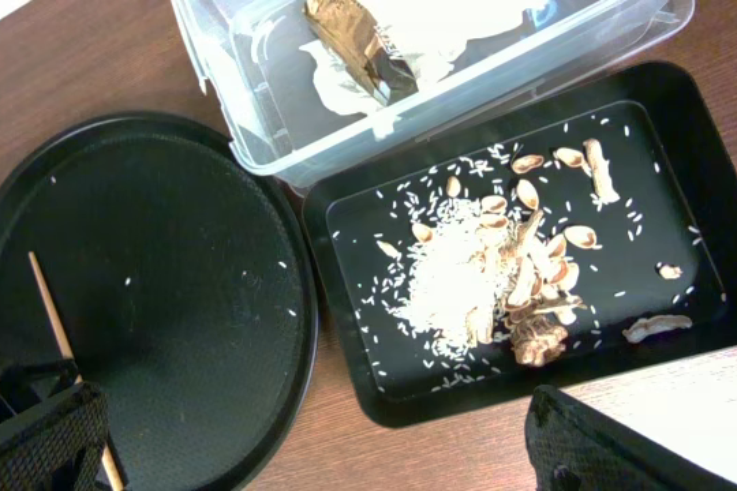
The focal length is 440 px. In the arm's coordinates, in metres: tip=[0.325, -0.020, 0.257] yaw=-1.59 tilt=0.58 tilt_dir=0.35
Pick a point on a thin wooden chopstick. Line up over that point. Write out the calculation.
Thin wooden chopstick: pixel (62, 340)
Where the gripper would land: (392, 325)
Offset right in the image ≈ -0.309 m
Offset up in the image ≈ -0.021 m
Image right, in the arm's axes = (cos(yaw), sin(yaw)) = (cos(-1.59), sin(-1.59)) = (-0.019, -1.000)
Image up, in the arm's axes = (-sin(yaw), cos(yaw)) = (1.000, -0.019)
Move = offset right · image right + offset up · image up = -0.309 · (-0.019, -1.000) + (-0.021) · (1.000, -0.019) = (-0.015, 0.309) m
Goal = tip + move = (0.325, -0.020) + (-0.015, 0.309) = (0.310, 0.289) m
Distance to move = √((-0.015)² + 0.309²) = 0.309 m
Lined up before the move (within 0.02 m)? 0.309 ≥ 0.02, so no
